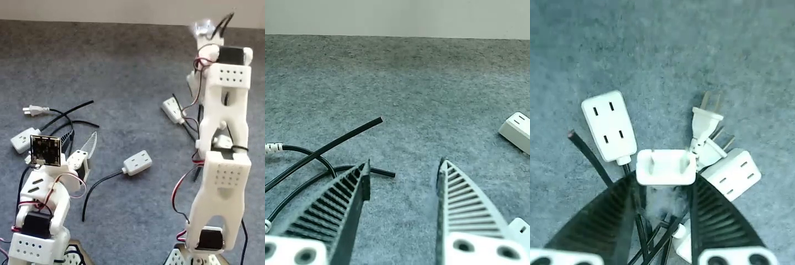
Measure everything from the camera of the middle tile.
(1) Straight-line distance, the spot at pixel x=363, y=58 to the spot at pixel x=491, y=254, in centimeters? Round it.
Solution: 35 cm
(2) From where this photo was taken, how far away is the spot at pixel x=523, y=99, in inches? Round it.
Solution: 14 in
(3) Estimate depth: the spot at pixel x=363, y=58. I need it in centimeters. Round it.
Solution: 39 cm
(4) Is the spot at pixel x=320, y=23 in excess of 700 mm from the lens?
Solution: no
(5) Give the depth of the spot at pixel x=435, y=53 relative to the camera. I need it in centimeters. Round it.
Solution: 42 cm
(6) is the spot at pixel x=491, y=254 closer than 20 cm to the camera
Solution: yes
